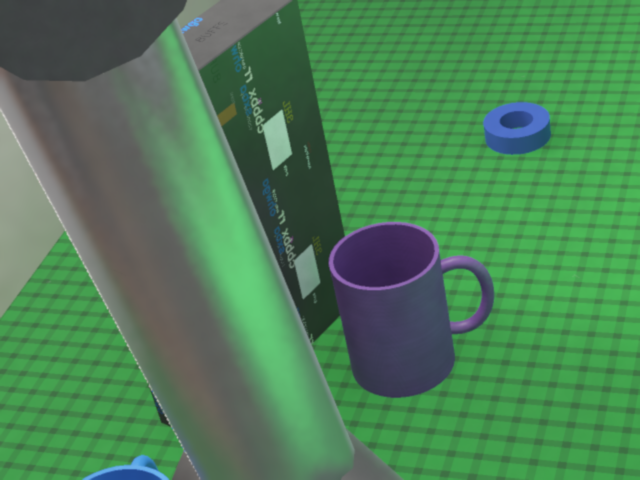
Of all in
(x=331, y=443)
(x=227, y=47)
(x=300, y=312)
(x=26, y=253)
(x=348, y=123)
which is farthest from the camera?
(x=26, y=253)

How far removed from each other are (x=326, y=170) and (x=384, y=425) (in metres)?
0.202

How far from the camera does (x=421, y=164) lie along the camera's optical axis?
4.152 feet

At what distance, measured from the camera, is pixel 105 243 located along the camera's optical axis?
54.9 cm

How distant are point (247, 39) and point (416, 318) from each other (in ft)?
0.774

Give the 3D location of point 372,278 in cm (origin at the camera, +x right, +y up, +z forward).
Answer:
(4.1, -3.0, 104.2)

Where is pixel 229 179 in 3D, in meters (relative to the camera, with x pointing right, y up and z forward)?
(-0.038, 0.026, 0.563)

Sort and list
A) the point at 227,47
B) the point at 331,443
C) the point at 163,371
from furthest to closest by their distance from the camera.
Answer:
the point at 227,47
the point at 331,443
the point at 163,371

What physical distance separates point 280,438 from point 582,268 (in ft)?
1.734

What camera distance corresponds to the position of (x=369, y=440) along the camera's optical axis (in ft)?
3.226

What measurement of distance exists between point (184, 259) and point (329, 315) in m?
0.542

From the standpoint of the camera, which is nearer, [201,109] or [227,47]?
[201,109]

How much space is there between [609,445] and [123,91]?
0.554m

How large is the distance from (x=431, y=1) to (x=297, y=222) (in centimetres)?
59.1

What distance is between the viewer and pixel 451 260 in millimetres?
988

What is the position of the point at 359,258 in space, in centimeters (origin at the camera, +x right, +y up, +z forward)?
(3.0, -1.4, 102.6)

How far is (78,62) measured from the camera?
46.9 centimetres

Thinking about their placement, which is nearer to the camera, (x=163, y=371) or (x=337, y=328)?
(x=163, y=371)

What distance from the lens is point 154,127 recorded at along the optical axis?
51.9 centimetres

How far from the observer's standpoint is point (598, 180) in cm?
119.5

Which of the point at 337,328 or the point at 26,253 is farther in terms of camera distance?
the point at 26,253

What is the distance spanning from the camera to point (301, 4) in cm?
158.5

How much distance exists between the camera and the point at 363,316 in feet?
3.193
